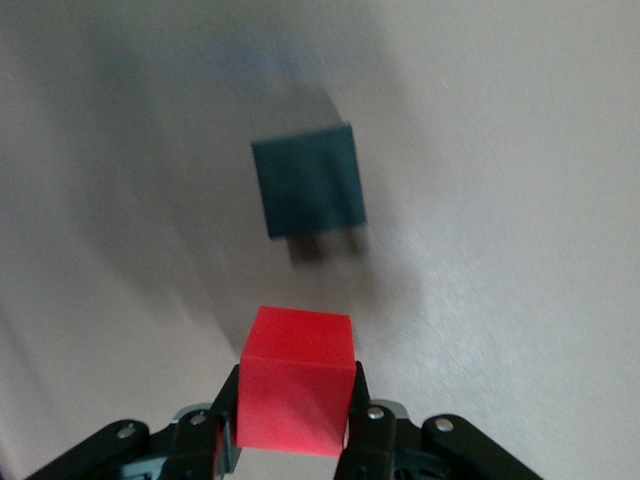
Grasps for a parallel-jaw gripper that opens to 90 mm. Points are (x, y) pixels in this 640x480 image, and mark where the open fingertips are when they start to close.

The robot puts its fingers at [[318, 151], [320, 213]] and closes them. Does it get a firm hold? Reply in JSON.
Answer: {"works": false, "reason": "too_narrow"}

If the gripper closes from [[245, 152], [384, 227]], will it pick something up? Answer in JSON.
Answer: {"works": true}

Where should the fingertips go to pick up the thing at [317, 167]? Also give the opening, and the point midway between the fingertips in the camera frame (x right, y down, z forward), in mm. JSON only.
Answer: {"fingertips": [[248, 195], [388, 171]], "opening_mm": 55, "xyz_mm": [-2, -22, 150]}

